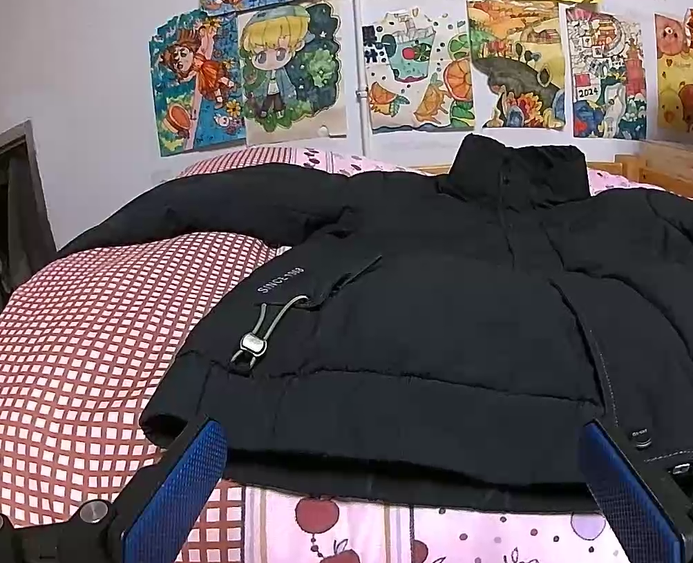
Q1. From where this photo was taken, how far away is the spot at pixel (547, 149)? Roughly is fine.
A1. 65 centimetres

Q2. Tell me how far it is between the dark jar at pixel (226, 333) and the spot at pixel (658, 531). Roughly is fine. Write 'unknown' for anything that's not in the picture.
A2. unknown

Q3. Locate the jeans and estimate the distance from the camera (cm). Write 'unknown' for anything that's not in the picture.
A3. unknown

